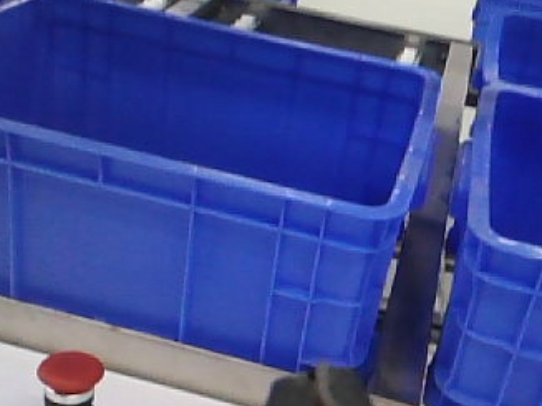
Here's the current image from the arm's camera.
Estimate how far from the lens the spot at pixel 360,289 is. [cm] Answer in JSON.
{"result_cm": 56.8}
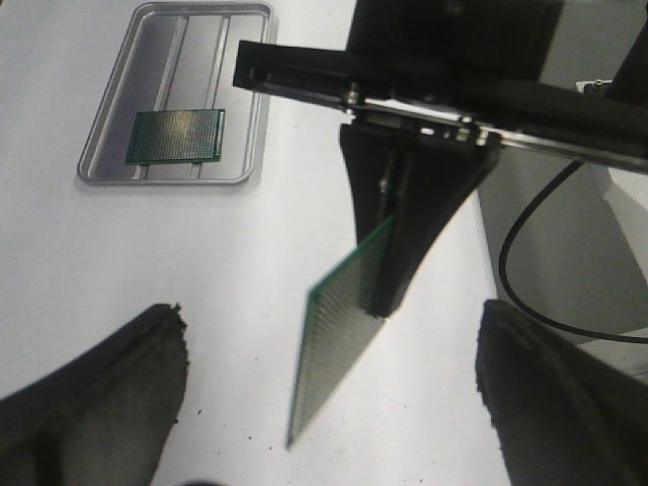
Estimate how far from the lens the spot at pixel 354,331 is. [cm] Answer in JSON.
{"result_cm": 17.8}
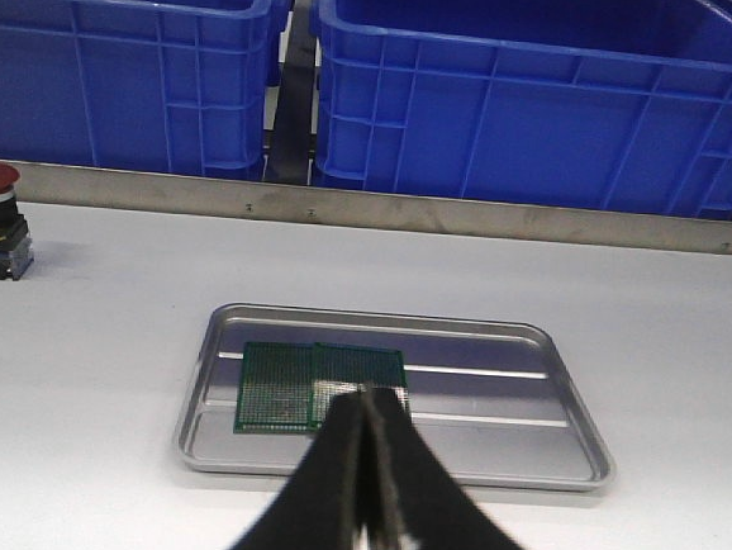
Estimate how far from the lens the spot at pixel 613,170 is. [cm] Answer in JSON.
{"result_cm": 57.3}
